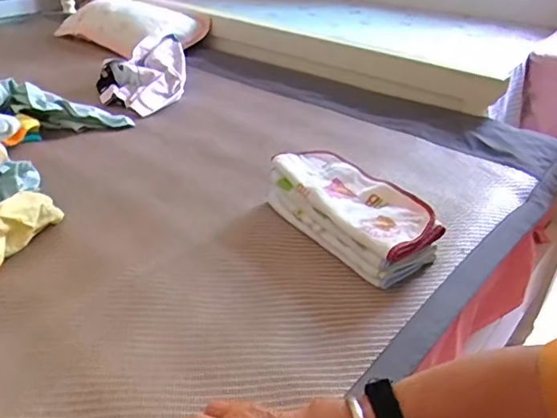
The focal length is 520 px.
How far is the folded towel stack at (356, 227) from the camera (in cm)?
74.3
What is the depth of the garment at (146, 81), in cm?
119.8
